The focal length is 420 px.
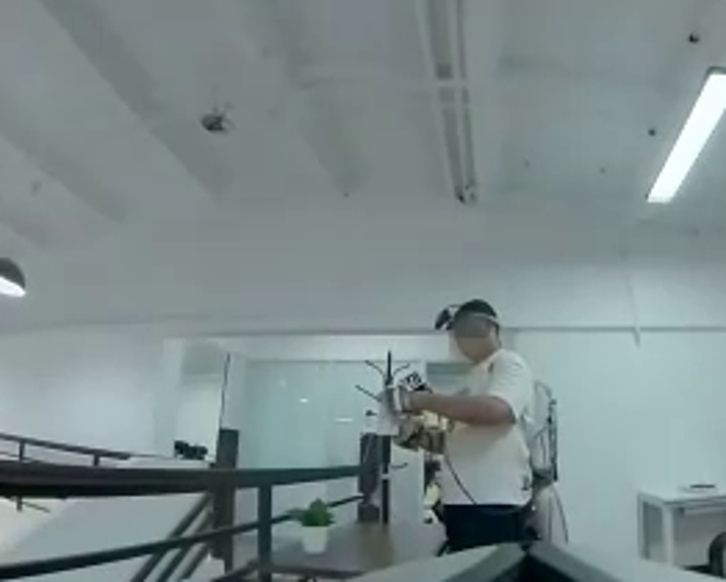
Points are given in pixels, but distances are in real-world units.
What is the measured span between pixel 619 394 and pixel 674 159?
75.15 inches

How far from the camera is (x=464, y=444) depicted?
1536 millimetres

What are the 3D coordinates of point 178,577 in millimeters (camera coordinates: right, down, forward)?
(-1541, 2057, 2853)

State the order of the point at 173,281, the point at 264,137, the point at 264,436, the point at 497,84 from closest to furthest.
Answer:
the point at 497,84, the point at 264,137, the point at 173,281, the point at 264,436

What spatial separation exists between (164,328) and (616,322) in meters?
4.34

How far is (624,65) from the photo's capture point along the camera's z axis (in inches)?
85.95

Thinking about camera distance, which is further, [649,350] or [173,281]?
[173,281]

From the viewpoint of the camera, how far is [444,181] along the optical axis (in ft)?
12.49

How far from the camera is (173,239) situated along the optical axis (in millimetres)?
4734

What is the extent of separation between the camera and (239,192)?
4.66 metres

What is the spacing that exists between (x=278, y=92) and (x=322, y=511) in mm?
2791

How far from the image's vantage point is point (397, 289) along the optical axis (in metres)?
3.75

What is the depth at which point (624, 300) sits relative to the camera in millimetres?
3074

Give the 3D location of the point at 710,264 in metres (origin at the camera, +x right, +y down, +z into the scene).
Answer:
(3.085, -0.334, 2.916)

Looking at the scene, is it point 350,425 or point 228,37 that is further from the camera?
point 350,425

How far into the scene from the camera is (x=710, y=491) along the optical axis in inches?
77.94

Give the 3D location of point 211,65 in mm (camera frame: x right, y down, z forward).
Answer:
(-1191, -1650, 3104)

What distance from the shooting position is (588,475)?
2710 mm

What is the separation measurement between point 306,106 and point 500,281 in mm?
2127

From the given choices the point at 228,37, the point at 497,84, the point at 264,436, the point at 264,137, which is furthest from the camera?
the point at 264,436

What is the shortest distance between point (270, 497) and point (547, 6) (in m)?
2.95

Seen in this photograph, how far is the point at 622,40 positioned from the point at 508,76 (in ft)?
2.57

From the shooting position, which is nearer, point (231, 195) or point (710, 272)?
point (710, 272)
